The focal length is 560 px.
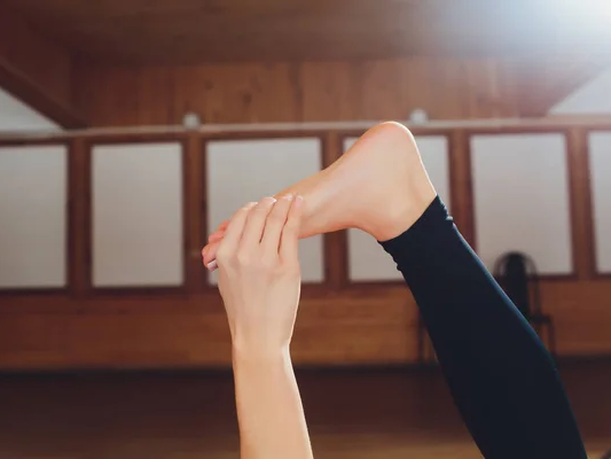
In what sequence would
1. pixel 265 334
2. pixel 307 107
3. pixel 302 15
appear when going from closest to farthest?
1. pixel 265 334
2. pixel 302 15
3. pixel 307 107

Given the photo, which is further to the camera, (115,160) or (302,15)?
(115,160)

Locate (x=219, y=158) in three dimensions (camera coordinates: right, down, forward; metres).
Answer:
(-0.66, -0.54, 4.32)

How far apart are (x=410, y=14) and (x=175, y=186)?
2.12 m

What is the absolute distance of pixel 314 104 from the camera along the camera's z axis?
14.0 feet

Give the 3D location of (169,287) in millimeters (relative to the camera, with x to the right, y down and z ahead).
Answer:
(-1047, 444, 4321)

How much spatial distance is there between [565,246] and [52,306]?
3997 mm

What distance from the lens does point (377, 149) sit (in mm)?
801

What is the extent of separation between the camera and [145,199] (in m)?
4.33

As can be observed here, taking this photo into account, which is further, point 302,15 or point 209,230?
point 209,230

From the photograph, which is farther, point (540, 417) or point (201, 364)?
point (201, 364)

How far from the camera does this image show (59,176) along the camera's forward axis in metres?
4.38

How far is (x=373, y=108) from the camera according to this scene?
4301 millimetres

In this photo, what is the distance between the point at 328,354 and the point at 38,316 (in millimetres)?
2265

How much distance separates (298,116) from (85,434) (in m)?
2.68

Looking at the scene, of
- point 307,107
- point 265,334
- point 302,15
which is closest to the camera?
point 265,334

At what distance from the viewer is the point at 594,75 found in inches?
134

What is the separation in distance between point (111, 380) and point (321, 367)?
1.55 metres

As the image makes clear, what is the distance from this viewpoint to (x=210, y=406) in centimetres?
302

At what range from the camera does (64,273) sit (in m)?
4.36

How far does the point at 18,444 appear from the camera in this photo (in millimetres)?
2304

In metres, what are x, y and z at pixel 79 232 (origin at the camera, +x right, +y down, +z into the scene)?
(-1.75, 0.02, 4.36)

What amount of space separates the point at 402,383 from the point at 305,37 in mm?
2353
